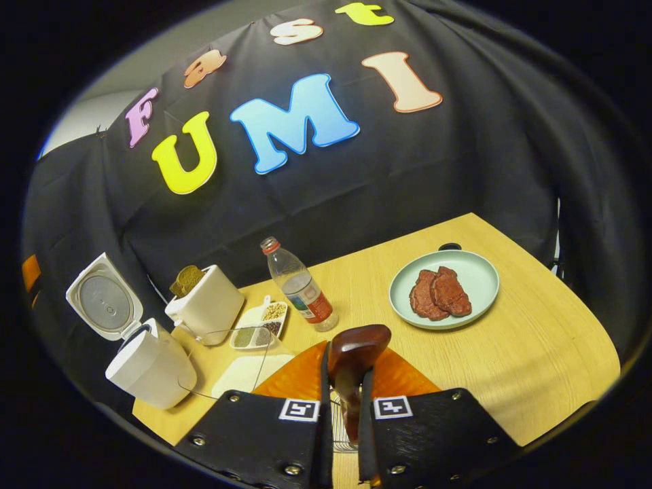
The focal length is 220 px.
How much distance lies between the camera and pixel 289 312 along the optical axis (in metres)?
0.501

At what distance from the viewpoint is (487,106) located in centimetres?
37.8

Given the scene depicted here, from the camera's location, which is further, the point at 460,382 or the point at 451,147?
the point at 451,147

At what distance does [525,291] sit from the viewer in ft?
0.776

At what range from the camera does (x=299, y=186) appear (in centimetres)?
64.3

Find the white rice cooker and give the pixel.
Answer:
(145, 363)

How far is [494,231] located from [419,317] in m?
0.316

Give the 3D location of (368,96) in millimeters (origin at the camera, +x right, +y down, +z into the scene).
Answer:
(113, -498, 497)

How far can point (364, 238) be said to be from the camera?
0.691 meters

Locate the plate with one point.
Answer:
(478, 272)

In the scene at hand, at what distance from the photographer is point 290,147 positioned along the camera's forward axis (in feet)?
1.956

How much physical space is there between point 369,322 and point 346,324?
47 millimetres

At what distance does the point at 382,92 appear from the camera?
48.3cm

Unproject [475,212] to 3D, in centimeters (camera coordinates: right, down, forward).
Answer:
(49.6, -12.4, 59.9)

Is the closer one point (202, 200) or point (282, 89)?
point (282, 89)

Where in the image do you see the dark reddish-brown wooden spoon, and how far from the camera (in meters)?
[352, 357], 0.085 meters

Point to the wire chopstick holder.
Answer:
[337,429]

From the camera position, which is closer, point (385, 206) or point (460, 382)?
point (460, 382)

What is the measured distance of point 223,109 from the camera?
548mm

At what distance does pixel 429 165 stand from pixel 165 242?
105.8 cm

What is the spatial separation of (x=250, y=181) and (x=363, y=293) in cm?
51.5

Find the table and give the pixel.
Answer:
[539,353]
